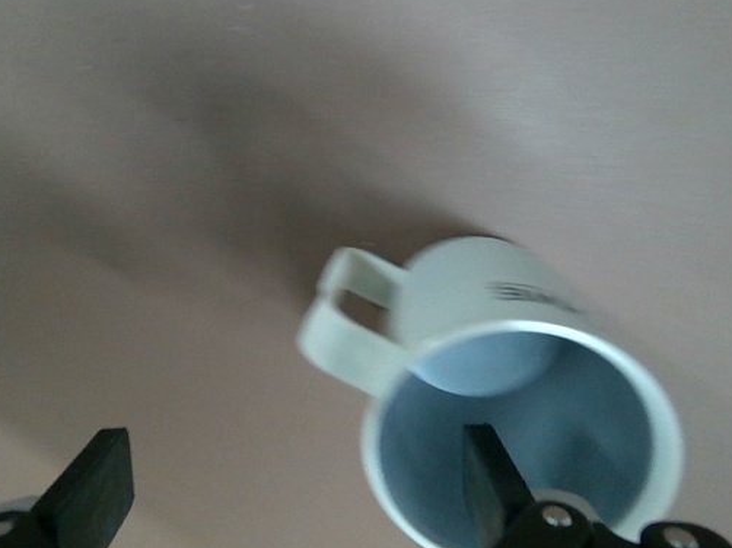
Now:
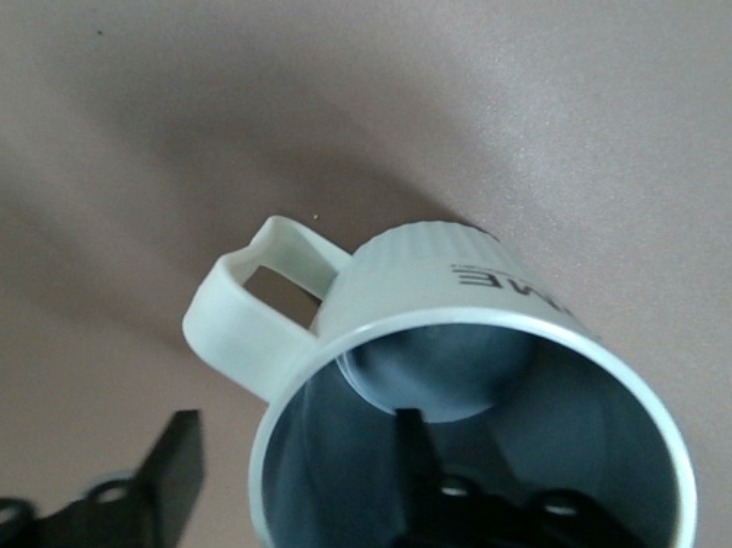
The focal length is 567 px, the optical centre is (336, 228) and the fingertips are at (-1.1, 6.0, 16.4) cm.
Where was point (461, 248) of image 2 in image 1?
[493, 265]
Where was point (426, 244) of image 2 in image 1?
[467, 265]
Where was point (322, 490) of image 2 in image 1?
[413, 453]
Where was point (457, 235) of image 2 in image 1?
[485, 251]
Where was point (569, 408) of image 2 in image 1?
[587, 388]
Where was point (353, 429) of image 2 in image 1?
[426, 406]
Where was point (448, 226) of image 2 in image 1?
[476, 243]
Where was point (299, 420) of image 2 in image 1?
[394, 405]
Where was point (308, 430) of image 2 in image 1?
[399, 411]
